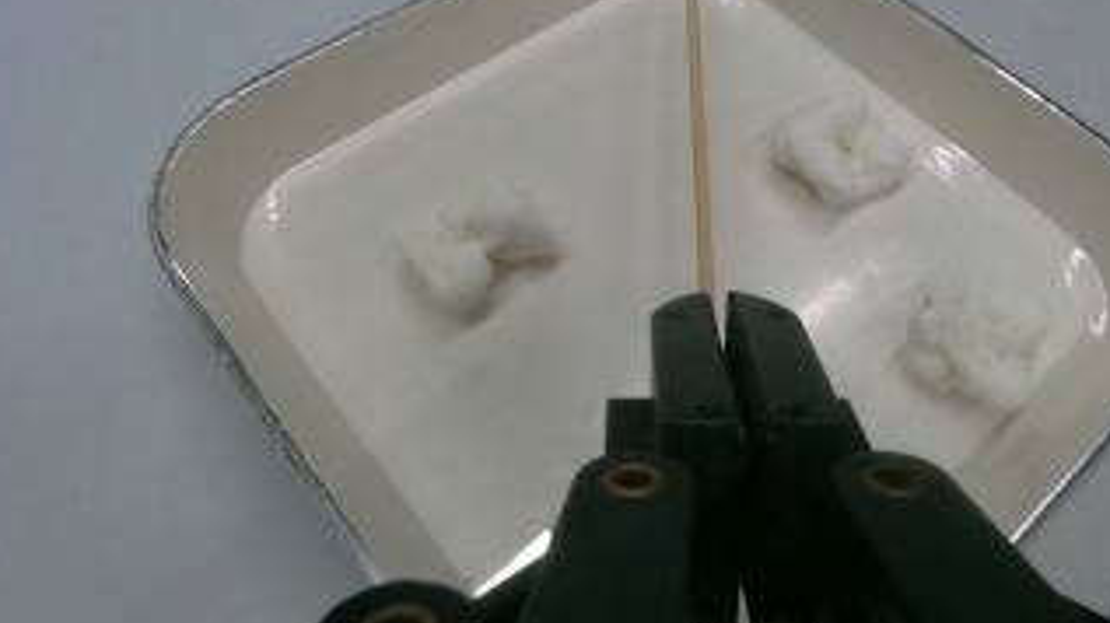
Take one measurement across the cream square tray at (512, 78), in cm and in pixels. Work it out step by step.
Actual size ≈ 15.3 cm
Opposite edges: (303, 465), (1055, 106)
Apparent size = √((1055 − 303)² + (465 − 106)²) = 833 px
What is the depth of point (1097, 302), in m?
0.149
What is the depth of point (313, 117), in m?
0.154
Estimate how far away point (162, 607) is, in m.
0.118
